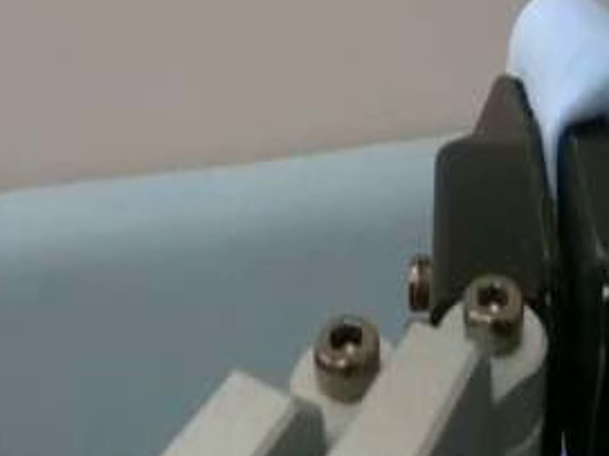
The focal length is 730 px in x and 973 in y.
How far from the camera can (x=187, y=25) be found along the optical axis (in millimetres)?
787

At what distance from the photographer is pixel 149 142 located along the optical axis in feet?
2.698

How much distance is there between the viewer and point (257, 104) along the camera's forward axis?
0.797 m

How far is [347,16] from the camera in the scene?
2.500 ft

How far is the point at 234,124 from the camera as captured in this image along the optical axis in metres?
0.805

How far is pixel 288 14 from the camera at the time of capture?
30.26 inches

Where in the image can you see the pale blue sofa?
(88, 331)
